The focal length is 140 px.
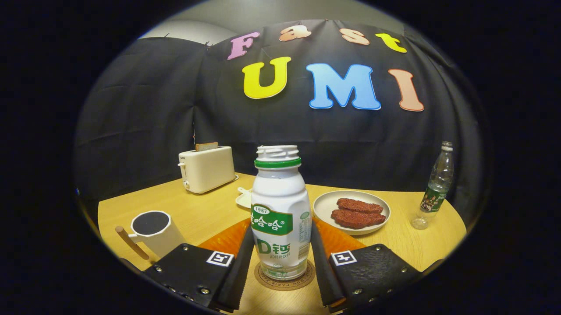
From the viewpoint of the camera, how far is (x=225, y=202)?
0.382 meters

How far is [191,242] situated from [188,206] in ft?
0.605

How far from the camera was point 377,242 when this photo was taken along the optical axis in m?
0.195

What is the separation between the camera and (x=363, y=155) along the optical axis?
1.817 feet

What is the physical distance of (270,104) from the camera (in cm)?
62.9

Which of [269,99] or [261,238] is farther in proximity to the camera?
[269,99]

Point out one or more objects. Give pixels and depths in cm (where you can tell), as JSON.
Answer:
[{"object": "brown coaster", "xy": [285, 280]}, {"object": "pale wood table", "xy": [201, 214], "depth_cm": 30.9}]

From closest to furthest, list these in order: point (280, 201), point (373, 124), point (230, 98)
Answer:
point (280, 201) → point (373, 124) → point (230, 98)

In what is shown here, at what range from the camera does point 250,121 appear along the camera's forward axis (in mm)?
686

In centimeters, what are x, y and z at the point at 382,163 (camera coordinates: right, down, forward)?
(43.9, 0.1, 52.9)

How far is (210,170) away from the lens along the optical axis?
1.477 ft

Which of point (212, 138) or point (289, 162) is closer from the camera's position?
point (289, 162)

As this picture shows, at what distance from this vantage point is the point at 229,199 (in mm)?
400

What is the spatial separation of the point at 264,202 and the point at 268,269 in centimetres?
10.0

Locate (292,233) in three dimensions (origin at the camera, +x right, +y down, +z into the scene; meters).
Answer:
(0.007, 0.063, 0.099)

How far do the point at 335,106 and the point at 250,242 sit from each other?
616 millimetres

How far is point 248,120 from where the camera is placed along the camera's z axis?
0.689m

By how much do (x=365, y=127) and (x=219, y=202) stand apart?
2.062ft
